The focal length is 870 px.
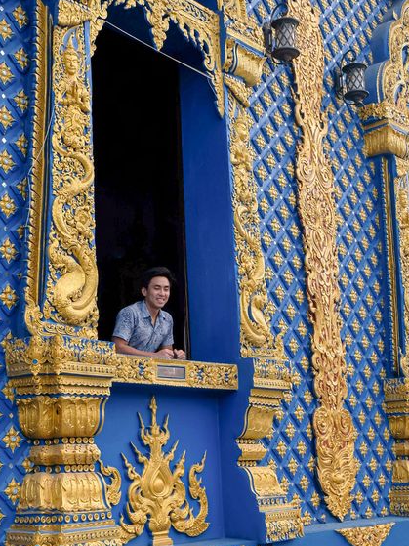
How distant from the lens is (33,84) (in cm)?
430

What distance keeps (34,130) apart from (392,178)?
378cm

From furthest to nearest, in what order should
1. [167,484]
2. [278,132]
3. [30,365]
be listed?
[278,132]
[167,484]
[30,365]

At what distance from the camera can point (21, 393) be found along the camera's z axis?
3976 mm

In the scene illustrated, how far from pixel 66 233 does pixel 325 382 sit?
8.43 ft

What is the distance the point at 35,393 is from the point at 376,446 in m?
3.46

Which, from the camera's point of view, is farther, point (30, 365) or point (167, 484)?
point (167, 484)

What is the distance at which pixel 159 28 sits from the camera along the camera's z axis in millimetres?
5037

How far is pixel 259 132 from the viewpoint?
5921 mm

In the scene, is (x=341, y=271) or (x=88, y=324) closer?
(x=88, y=324)

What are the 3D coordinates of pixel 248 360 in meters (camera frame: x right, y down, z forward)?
(0.26, 0.51, 5.16)

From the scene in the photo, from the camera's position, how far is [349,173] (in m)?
6.95

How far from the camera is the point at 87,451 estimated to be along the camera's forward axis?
160 inches

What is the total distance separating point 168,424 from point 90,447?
80 cm

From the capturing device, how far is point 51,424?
3.97 m

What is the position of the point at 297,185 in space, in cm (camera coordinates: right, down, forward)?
(65, -62, 614)

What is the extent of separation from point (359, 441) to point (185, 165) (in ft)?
8.01

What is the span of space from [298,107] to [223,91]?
3.16 ft

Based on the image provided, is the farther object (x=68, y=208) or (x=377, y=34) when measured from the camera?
(x=377, y=34)

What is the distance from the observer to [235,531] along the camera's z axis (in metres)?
5.05

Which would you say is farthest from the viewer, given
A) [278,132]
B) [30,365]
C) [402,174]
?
[402,174]

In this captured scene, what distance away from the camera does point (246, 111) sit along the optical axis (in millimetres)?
5687

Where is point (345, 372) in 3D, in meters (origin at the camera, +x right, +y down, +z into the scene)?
(1.00, 0.71, 6.32)
